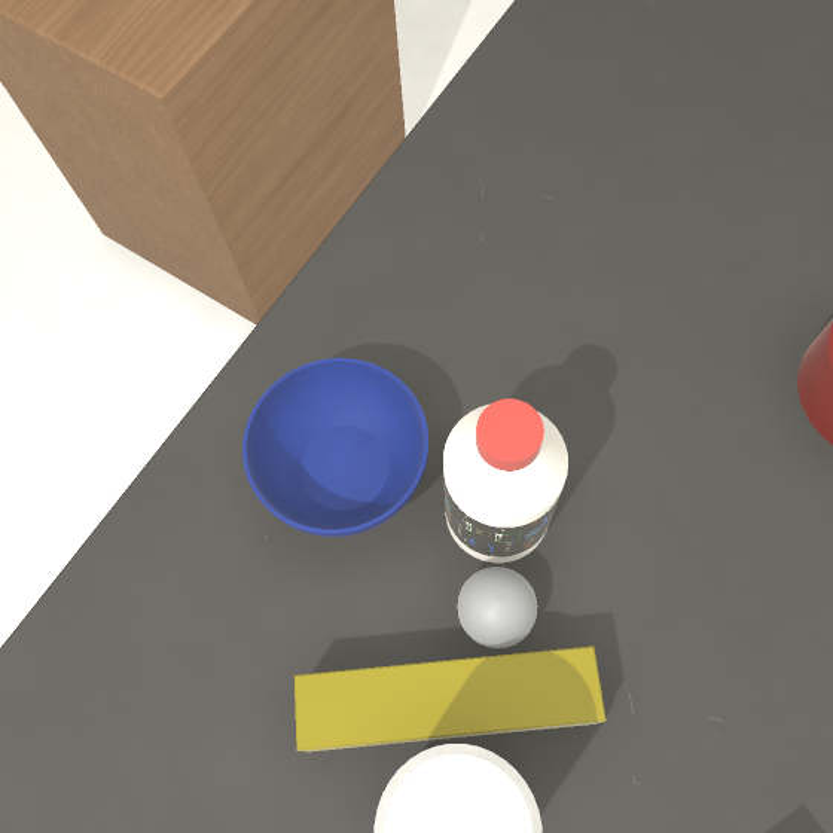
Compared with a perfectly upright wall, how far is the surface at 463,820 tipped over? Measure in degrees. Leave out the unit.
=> 90
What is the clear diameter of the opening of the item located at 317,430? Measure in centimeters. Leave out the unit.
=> 10
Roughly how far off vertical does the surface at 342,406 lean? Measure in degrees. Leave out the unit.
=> 42
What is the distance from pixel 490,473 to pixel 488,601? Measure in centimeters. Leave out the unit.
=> 9
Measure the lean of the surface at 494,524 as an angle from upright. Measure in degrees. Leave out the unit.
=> 2
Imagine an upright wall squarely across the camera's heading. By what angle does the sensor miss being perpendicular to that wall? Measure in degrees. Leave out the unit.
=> 22
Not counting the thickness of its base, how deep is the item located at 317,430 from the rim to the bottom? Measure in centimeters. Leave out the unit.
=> 4
